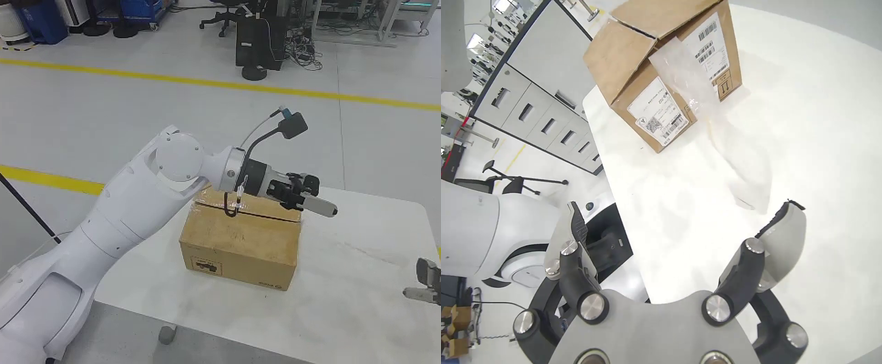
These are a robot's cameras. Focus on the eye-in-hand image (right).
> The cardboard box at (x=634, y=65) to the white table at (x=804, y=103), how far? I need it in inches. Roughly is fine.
Around 12 in.
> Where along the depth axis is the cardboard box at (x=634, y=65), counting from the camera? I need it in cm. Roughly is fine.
The depth is 28 cm.
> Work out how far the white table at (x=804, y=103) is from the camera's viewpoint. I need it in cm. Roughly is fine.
About 29 cm.
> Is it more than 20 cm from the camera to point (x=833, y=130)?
Yes
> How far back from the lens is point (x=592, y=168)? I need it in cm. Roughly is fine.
Looks like 136 cm.
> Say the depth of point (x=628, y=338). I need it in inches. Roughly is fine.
The depth is 2 in.
